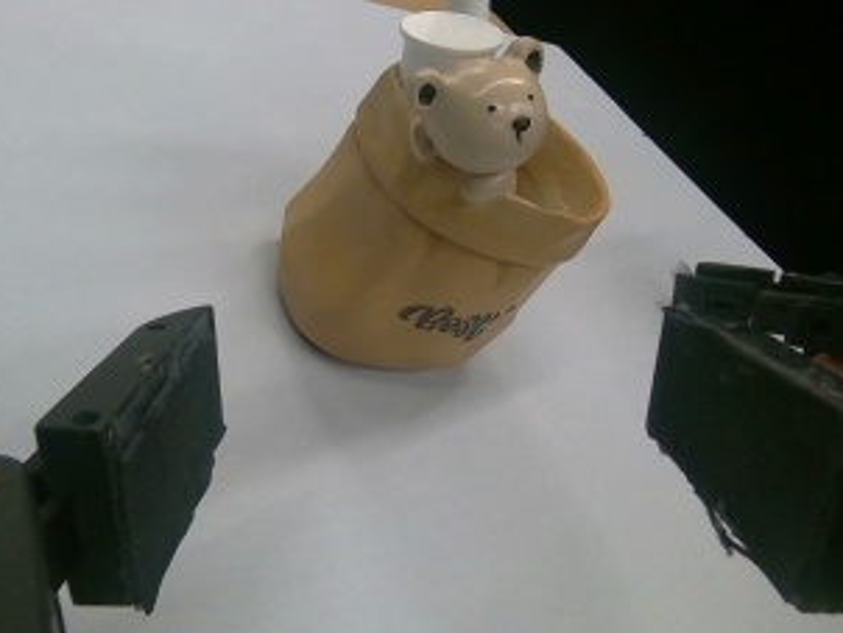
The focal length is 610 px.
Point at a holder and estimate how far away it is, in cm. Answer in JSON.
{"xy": [439, 266], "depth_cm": 16.4}
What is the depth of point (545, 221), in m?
0.159
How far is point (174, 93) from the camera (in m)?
0.245
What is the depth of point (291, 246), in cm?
18.8
